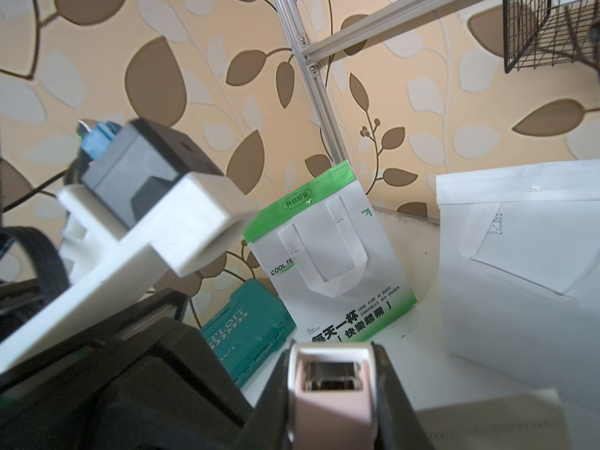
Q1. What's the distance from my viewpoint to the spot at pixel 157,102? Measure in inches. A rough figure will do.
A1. 20 inches

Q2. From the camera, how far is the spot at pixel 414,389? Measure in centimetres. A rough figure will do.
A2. 36 centimetres

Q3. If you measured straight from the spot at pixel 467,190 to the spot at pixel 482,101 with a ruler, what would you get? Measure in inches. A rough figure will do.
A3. 8 inches

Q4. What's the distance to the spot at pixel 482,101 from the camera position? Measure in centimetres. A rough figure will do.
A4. 38 centimetres

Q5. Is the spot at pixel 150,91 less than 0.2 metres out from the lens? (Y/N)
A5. N

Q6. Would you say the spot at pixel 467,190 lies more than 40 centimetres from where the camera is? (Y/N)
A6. N

